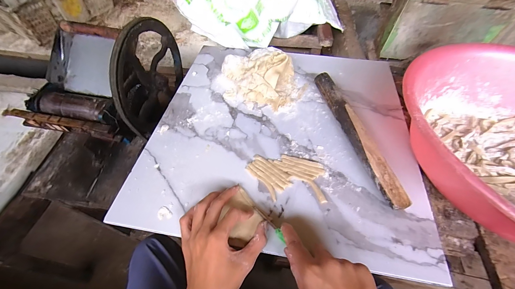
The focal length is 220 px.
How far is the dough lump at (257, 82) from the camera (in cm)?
49.2
